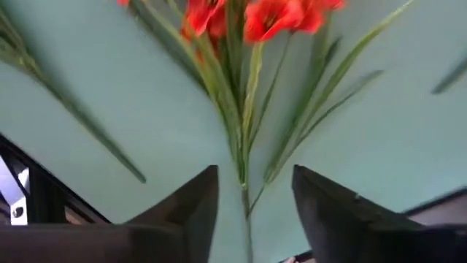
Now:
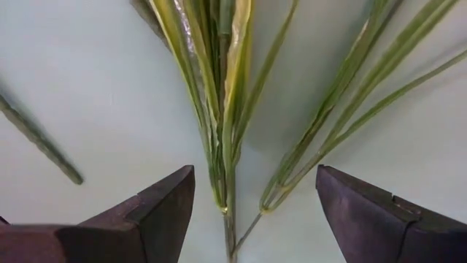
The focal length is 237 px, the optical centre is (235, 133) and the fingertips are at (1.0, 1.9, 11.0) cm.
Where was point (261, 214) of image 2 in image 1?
[264, 186]
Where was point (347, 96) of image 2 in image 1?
[304, 116]
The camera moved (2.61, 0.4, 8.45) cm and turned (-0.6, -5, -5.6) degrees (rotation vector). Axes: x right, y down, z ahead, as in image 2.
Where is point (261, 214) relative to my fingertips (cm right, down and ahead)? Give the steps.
Same point in image 1: (264, 186)
Lens distortion: small
Without the rotation = (264, 186) rotated by (0.6, 5, 5.6) degrees = (280, 188)
Shift in y = 188 − 214 = -26 px
Pixels from centre = 188 − 133 = 55 px
Depth = (focal length × move down − pixels from centre × move ahead) / shift = (237 × 0.4 − 55 × 8.45) / (-26) = (94.8 − 464.75) / (-26) = -369.95 / (-26) = 14.2 cm
Right of the camera = (x − centre x) × depth / focal length = (261 − 235) × 14.2 / 237 = 1.6 cm
Down from the camera = (y − centre y) × depth / focal length = (214 − 133) × 14.2 / 237 = 4.9 cm
From the fingertips = (right, down, depth) − fingertips = (1.6, 4.9, 14.2) − (1.0, 1.9, 11.0) = (0.6, 3.0, 3.2) cm
Between the fingers? no
